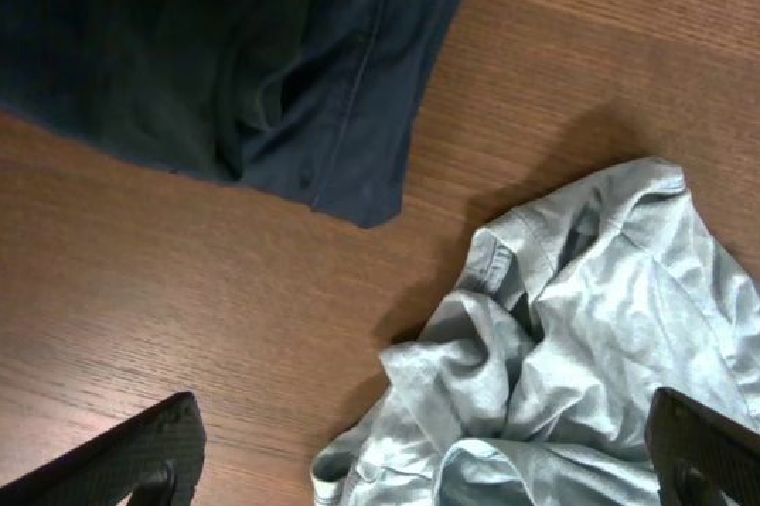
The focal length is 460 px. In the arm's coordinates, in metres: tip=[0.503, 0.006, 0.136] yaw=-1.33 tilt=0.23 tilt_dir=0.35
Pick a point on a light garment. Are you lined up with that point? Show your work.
Light garment: at (602, 308)
Spot straight below the gripper: (434, 256)
Gap right in the picture ≈ 0.087 m
Gap up in the picture ≈ -0.027 m
Picture right, in the arm's axes = (cos(yaw), sin(yaw)) = (cos(-1.33), sin(-1.33)) = (0.238, -0.971)
Picture up, in the arm's axes = (-sin(yaw), cos(yaw)) = (0.971, 0.238)
Move = gap right × picture right + gap up × picture up = 0.087 × (0.238, -0.971) + (-0.027) × (0.971, 0.238) = (-0.006, -0.091) m
Target = tip + move = (0.503, 0.006) + (-0.006, -0.091) = (0.497, -0.085) m
Length of the move = √((-0.006)² + (-0.091)²) = 0.091 m
Lined up (within 0.02 m)? 0.091 ≥ 0.02, so no
